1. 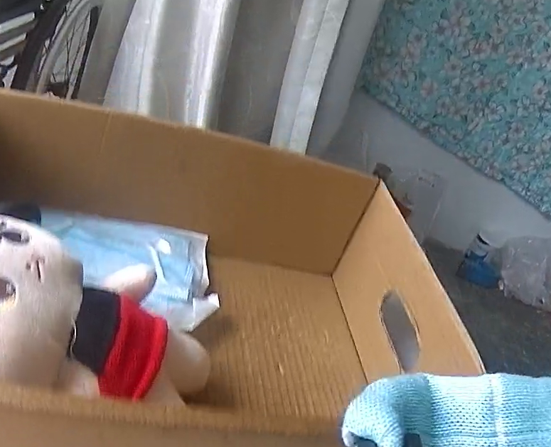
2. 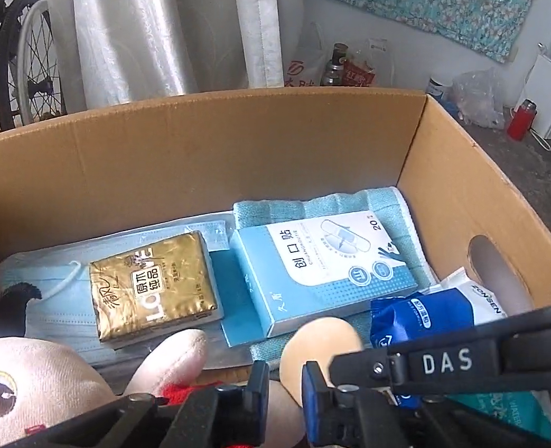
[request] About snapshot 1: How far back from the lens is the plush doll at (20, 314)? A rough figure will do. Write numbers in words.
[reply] twenty-three centimetres
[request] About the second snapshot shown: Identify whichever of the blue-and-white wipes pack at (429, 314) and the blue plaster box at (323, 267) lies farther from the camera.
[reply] the blue plaster box
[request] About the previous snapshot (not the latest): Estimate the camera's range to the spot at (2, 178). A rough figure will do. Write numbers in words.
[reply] forty-two centimetres
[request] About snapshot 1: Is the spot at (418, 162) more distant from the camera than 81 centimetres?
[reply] yes
